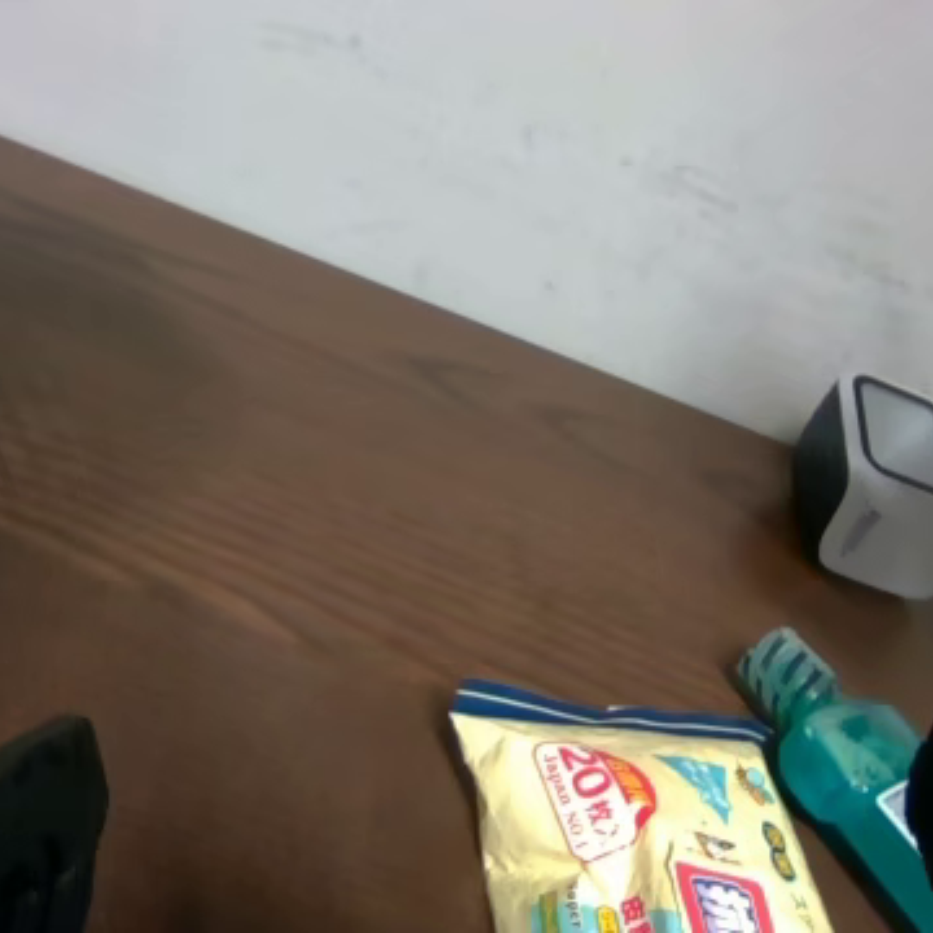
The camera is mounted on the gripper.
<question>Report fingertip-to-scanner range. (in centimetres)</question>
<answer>44.7 centimetres</answer>
